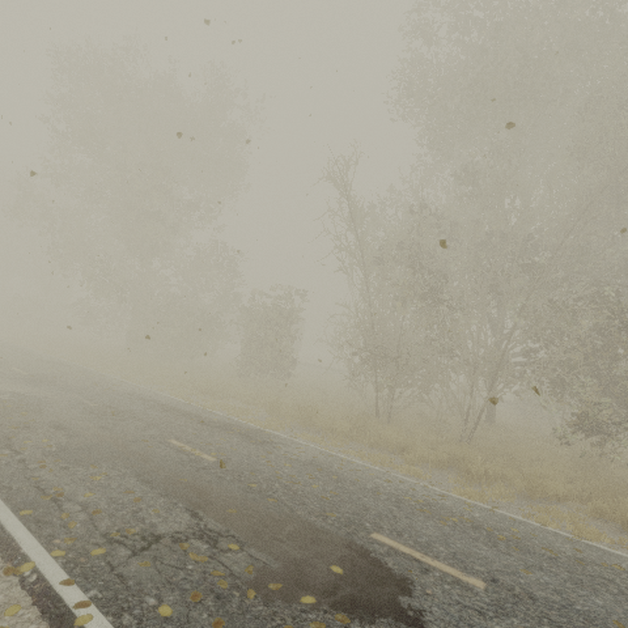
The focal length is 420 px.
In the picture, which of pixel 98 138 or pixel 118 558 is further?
pixel 98 138

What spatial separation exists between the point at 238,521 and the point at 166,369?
14476 mm

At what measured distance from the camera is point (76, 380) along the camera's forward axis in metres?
14.3

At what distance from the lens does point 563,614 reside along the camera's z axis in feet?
15.2

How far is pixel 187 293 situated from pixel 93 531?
29.0 metres

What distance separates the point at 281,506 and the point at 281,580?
74.6 inches

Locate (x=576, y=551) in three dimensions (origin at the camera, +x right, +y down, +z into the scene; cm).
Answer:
(413, 379, 668)

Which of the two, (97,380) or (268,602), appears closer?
(268,602)

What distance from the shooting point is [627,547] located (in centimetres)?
770

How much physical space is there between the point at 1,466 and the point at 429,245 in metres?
14.0

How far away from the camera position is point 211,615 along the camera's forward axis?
3634 mm

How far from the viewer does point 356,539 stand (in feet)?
18.2

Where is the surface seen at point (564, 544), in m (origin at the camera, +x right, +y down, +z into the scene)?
(4.07, 3.80, 6.88)

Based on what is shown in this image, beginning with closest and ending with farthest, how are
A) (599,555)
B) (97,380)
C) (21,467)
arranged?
(21,467) → (599,555) → (97,380)

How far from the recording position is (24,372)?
14076 millimetres

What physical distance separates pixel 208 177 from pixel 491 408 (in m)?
22.1

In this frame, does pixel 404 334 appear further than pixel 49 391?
Yes

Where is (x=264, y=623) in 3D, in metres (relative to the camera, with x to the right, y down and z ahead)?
(-0.46, 2.87, 3.65)

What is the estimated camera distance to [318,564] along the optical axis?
187 inches

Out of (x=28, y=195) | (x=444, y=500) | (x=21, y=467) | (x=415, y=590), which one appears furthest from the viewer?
(x=28, y=195)

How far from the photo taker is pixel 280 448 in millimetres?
9766

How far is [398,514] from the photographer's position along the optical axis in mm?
6759

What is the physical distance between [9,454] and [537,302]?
14.6 m
